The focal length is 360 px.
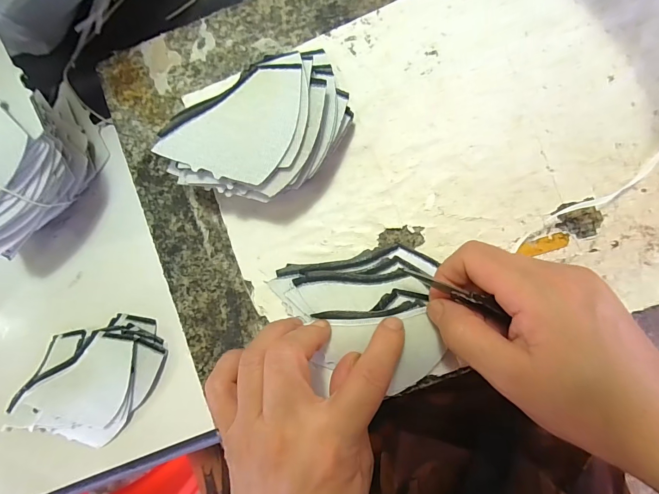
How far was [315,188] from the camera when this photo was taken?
0.824ft

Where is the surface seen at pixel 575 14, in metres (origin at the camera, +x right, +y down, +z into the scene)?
(0.164, -0.155, 0.240)

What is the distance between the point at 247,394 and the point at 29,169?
0.653 ft

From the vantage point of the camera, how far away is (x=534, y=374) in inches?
6.39

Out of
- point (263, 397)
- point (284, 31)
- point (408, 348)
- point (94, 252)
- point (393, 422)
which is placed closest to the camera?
point (263, 397)

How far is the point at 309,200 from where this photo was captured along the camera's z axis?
0.25 m

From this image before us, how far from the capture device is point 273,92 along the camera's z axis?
0.20 m

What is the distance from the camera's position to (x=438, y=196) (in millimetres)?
245

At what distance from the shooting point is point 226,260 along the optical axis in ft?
0.84

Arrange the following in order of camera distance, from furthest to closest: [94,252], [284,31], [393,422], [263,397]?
[393,422], [94,252], [284,31], [263,397]

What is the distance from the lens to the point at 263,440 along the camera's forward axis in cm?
18.2

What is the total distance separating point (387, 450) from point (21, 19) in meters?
0.42

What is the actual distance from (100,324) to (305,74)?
0.25 meters

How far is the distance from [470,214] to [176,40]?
9.62 inches

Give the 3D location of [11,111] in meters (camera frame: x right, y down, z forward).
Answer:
(-0.195, -0.083, 0.220)

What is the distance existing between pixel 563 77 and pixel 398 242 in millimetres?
155

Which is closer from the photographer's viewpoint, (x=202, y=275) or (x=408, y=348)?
(x=408, y=348)

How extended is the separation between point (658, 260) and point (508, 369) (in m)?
0.15

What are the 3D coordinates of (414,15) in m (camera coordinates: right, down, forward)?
(0.059, -0.161, 0.249)

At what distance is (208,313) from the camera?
25.6cm

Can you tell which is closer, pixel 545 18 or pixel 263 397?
pixel 263 397

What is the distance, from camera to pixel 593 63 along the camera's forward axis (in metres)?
0.24

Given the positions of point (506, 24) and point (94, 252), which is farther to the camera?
point (94, 252)
